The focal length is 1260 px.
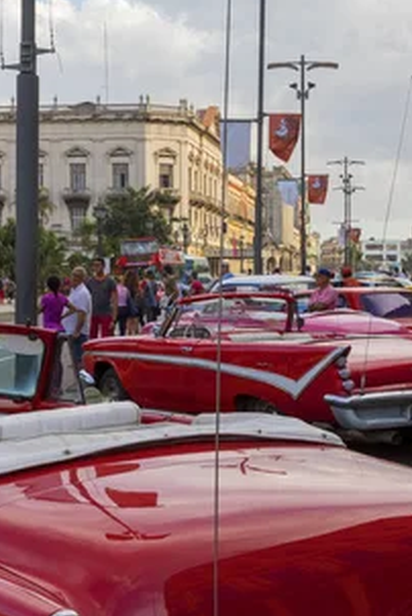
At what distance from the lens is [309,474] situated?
379cm

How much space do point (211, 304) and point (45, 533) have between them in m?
9.98

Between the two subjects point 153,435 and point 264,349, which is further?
point 264,349

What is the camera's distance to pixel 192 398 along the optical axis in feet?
37.3

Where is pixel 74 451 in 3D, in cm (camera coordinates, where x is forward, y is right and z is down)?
(387, -40, 44)

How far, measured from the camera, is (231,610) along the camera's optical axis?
9.60ft

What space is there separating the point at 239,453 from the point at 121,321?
22198 millimetres

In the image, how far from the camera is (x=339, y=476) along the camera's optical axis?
3797 mm

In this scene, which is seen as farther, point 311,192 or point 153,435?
point 311,192

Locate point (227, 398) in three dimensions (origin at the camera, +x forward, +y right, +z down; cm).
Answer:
(1099, 19, 80)

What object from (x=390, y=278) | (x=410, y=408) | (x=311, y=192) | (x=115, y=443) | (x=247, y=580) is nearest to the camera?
(x=247, y=580)

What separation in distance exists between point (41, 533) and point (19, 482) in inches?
19.2

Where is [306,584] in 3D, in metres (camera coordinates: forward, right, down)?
(3.03, 0.25, 0.67)

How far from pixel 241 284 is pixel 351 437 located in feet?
18.2

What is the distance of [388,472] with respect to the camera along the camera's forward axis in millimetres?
3977

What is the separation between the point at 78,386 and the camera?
6084 millimetres

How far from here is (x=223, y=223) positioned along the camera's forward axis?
265cm

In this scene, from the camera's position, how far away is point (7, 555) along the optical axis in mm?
3191

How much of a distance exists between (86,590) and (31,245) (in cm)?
1045

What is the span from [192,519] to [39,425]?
151 cm

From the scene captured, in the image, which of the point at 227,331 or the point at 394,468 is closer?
the point at 394,468

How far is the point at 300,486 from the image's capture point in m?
3.58

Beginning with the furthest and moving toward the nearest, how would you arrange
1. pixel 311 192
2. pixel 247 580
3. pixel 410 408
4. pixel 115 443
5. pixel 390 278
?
pixel 311 192 → pixel 390 278 → pixel 410 408 → pixel 115 443 → pixel 247 580
